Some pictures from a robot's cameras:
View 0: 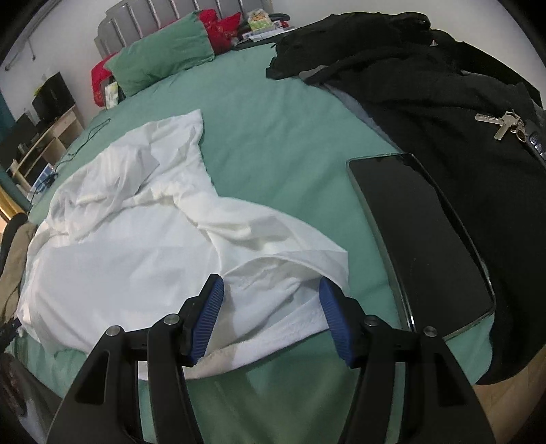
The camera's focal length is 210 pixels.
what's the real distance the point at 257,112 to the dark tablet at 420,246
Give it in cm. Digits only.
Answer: 25.4
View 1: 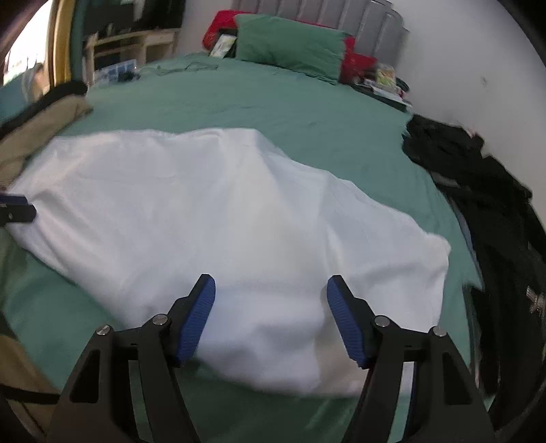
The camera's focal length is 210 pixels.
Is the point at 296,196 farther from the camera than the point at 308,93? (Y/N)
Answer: N
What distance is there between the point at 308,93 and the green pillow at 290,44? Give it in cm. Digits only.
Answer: 55.9
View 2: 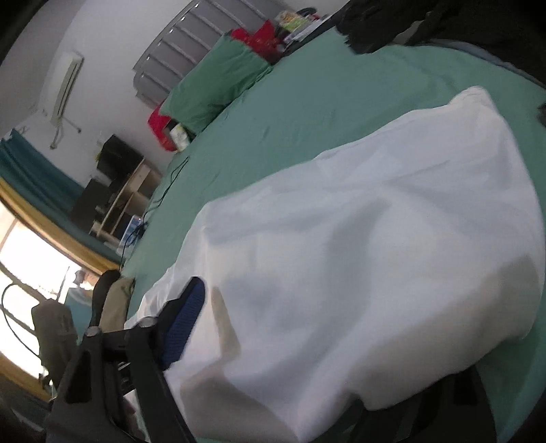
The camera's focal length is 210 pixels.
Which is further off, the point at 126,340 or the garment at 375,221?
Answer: garment at 375,221
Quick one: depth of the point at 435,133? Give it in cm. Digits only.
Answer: 10.4
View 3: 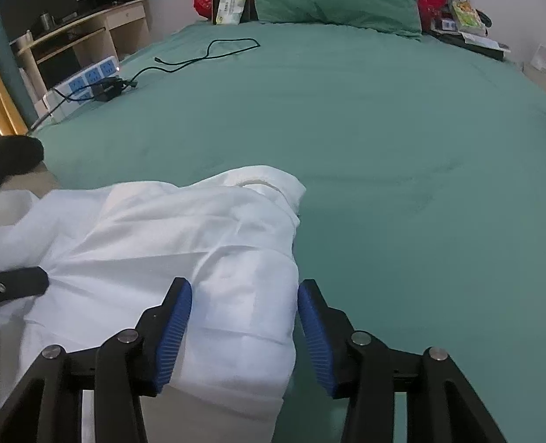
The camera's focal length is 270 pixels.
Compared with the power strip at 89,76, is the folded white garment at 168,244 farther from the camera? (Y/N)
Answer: N
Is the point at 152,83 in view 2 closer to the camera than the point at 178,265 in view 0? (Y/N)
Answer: N
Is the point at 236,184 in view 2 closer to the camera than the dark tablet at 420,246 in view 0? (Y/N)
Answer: N
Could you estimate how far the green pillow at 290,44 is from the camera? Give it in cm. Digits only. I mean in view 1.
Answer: 77.0
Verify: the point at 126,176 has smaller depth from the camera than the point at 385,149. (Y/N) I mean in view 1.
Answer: Y
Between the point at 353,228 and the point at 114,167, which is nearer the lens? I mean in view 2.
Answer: point at 353,228
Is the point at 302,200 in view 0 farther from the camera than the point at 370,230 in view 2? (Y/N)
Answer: Y
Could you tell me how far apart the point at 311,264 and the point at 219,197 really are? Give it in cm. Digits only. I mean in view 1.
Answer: 8.2
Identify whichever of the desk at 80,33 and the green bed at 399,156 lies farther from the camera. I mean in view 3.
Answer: desk
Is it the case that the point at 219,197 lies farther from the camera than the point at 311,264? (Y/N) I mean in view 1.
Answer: Y
